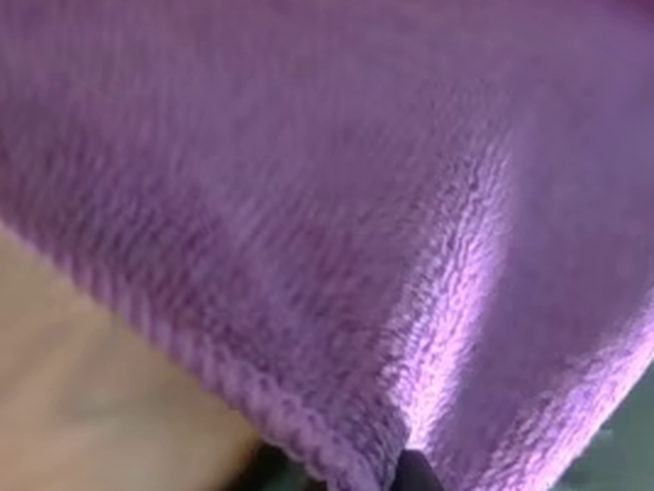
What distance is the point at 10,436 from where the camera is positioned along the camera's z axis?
0.997 ft

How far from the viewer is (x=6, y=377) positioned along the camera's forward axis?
28.6 centimetres

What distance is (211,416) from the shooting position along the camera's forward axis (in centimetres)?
46.3

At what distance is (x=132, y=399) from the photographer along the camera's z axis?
373 mm

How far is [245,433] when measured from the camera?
1.713 feet

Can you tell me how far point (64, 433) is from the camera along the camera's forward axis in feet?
1.099
